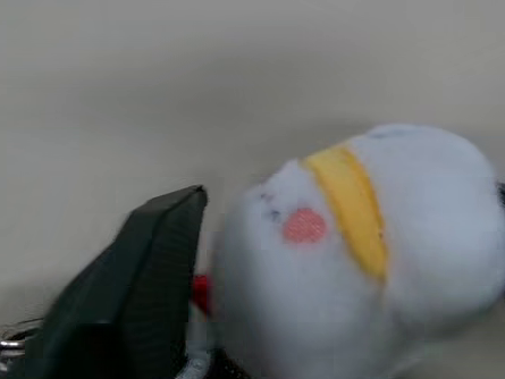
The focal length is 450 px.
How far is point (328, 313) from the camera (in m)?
0.075
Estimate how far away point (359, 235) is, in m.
0.077
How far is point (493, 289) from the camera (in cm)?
7.5
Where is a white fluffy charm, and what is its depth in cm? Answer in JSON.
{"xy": [359, 254], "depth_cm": 7.6}
